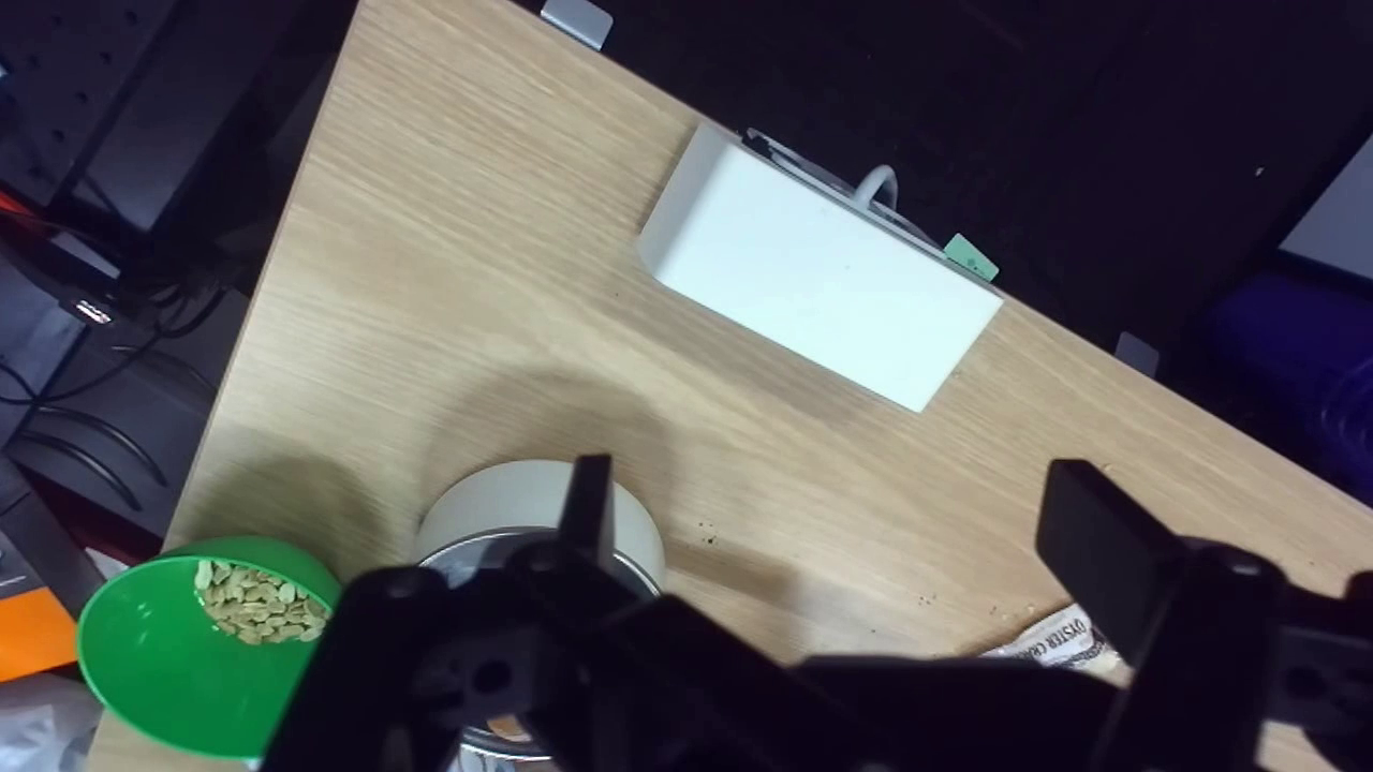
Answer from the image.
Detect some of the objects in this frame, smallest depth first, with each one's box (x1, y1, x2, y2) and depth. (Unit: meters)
- white box: [638, 124, 1002, 412]; 0.395 m
- white round container: [411, 460, 665, 587]; 0.441 m
- green bowl: [76, 536, 341, 759]; 0.464 m

